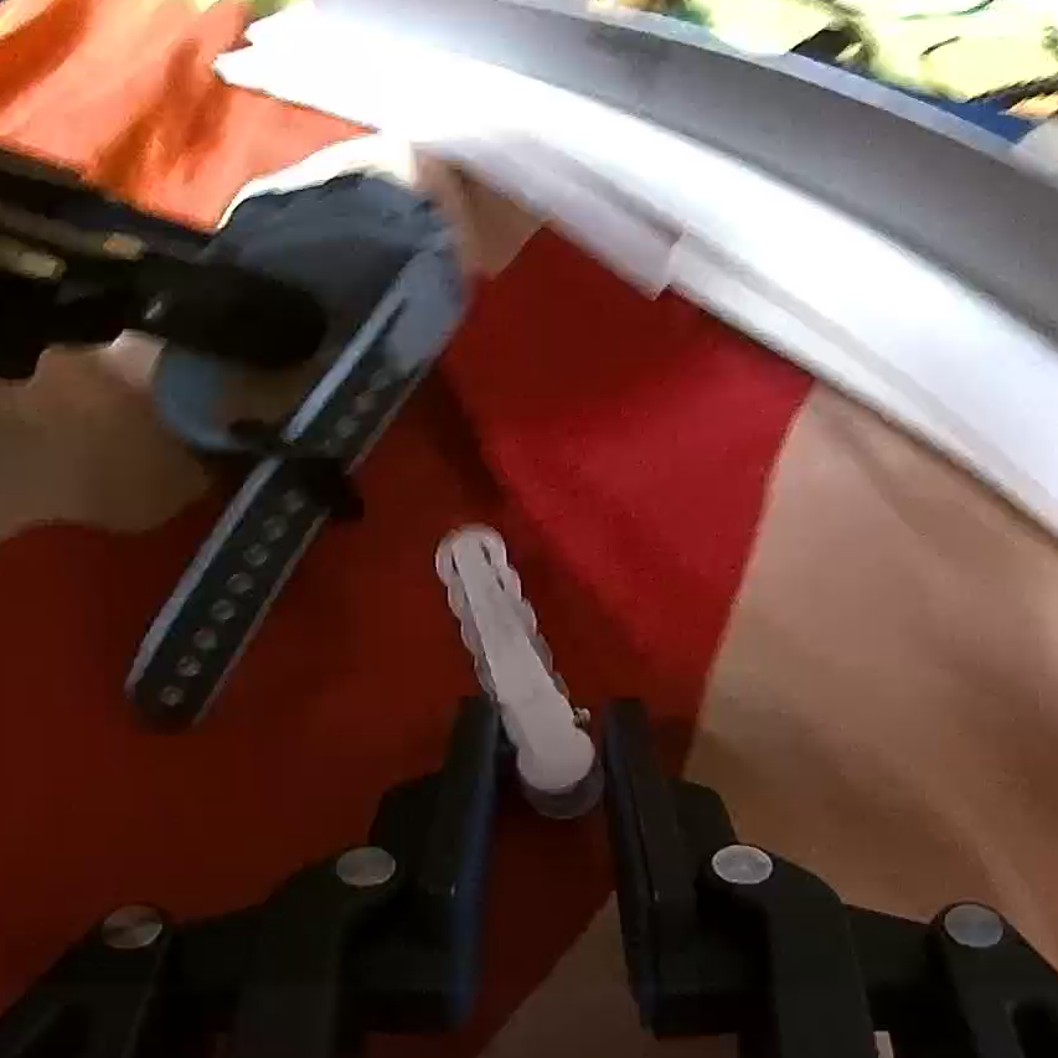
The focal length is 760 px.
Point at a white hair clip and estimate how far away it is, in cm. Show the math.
Location: (510, 656)
Opposite edges: (481, 686), (552, 659)
Span in pixels = sqrt((552 - 481)**2 + (686 - 659)**2) = 76 px
Actual span ~ 1.2 cm
Distance = focal length * actual span / span in pixels = 760 * 1.2 / 76 = 12.0 cm
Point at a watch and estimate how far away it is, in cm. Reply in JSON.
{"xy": [302, 357], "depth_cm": 14.4}
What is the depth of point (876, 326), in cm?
14.2
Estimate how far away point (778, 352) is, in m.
0.17
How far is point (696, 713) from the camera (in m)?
0.12
